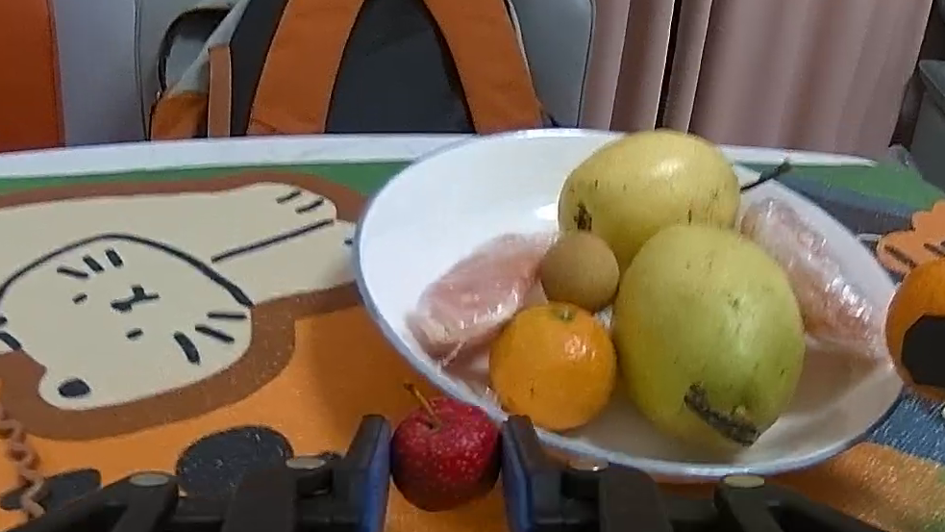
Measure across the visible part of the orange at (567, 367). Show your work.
Physical size: about 3.7 cm
Edges: (489, 367), (615, 367)
Size in the image = 615 - 489 = 126 px
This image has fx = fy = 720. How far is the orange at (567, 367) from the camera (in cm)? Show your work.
Depth = focal length * physical size / size in the image = 720 * 3.7 / 126 = 21.1 cm
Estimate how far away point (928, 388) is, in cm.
15.6
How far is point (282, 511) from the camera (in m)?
0.086
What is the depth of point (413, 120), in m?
0.594
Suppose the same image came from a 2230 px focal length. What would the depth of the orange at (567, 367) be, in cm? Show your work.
Depth = focal length * physical size / size in the image = 2230 * 3.7 / 126 = 65.5 cm
